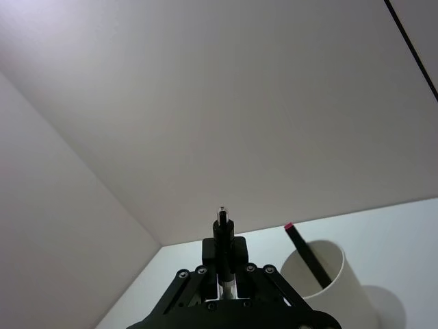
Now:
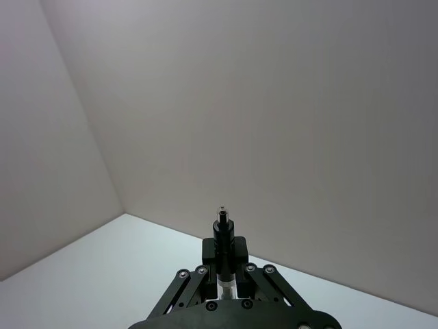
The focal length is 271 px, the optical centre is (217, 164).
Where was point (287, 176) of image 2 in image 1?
[279, 142]
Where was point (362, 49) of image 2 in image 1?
[285, 18]
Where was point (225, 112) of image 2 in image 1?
[208, 114]
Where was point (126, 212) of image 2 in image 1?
[163, 245]
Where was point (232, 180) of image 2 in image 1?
[238, 168]
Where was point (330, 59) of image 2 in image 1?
[267, 35]
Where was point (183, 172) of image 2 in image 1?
[196, 183]
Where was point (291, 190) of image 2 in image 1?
[288, 151]
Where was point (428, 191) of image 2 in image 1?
[384, 98]
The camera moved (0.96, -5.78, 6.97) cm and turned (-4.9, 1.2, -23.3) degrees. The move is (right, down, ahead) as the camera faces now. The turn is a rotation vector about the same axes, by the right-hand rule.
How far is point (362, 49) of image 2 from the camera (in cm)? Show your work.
Same point in image 1: (285, 18)
Lens distortion: small
Corrected for the turn = (285, 18) rotated by (4.9, -1.2, 23.3) degrees = (341, 29)
Parallax in x = 341 - 362 = -21 px
Pixels from centre = 341 - 217 = 124 px
Depth = (focal length * move right - pixels from centre * move ahead) / parallax = (271 * 0.96 - 124 * 6.97) / (-21) = (260.16 - 864.28) / (-21) = -604.12 / (-21) = 28.8 cm
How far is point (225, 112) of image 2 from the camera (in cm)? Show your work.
Same point in image 1: (208, 114)
Lens distortion: small
Corrected for the turn = (208, 114) rotated by (4.9, -1.2, 23.3) degrees = (228, 90)
Parallax in y = 90 - 112 = -22 px
Pixels from centre = 90 - 164 = -74 px
Depth = (focal length * move down - pixels from centre * move ahead) / parallax = (271 * (-5.78) - (-74) * 6.97) / (-22) = (-1566.38 - (-515.78)) / (-22) = -1050.6 / (-22) = 47.8 cm
